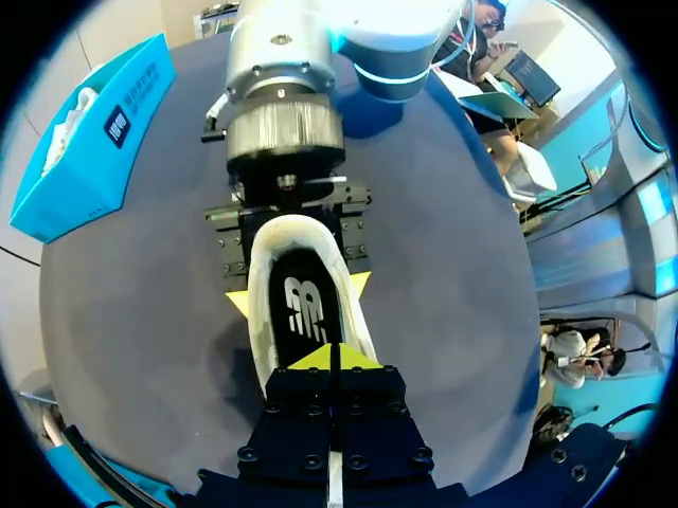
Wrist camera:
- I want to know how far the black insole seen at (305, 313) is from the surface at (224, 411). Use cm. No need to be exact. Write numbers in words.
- Fifteen centimetres
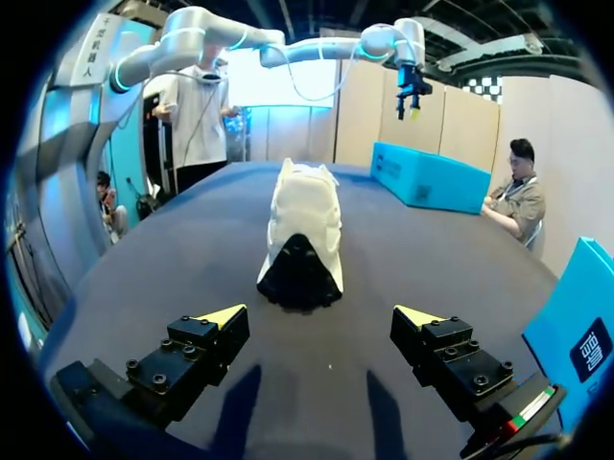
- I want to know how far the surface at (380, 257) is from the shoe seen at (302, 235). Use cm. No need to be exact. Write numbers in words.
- Sixteen centimetres
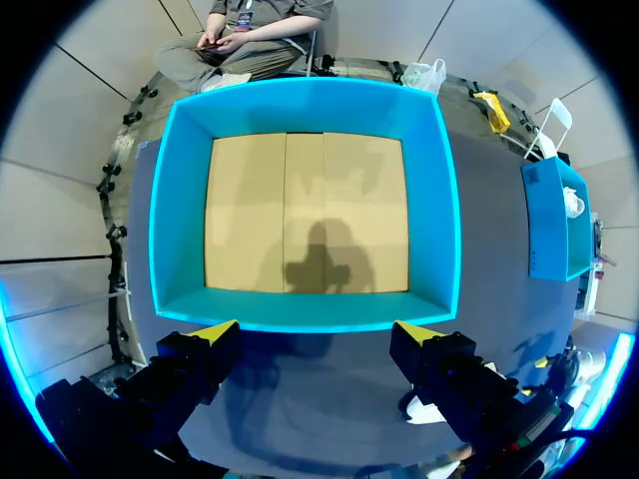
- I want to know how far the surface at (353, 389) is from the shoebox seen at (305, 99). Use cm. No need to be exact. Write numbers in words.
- Fifty-one centimetres
